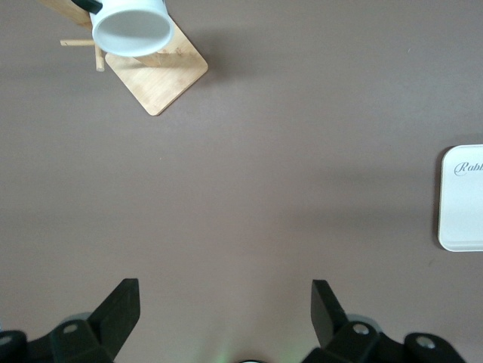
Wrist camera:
**Question:** Are my finger tips less than 0.6 metres off from the cup?
**Answer:** yes

